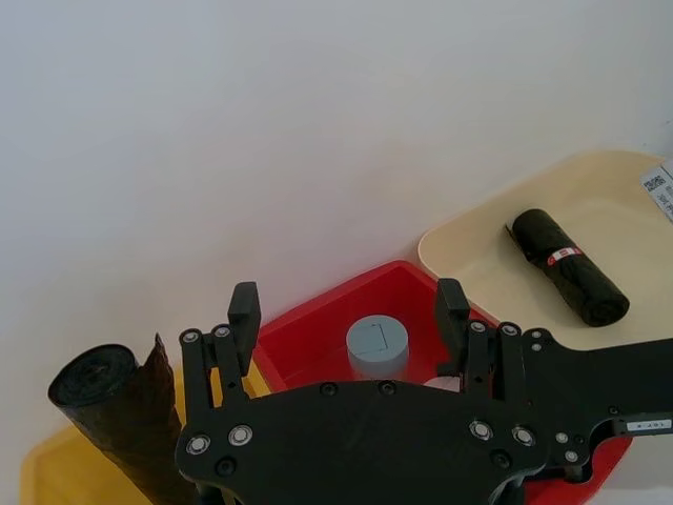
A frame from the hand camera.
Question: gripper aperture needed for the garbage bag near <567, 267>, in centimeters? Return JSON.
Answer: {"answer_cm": 4.3}

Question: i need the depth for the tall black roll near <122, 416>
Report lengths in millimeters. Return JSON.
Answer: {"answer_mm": 232}

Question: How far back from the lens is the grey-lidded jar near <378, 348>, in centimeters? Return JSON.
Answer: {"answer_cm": 32.7}

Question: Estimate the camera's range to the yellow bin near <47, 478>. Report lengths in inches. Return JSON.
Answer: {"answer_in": 12.2}

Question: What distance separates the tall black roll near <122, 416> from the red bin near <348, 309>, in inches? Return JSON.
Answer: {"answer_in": 9.1}

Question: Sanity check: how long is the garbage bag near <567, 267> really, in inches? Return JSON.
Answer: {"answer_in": 6.4}

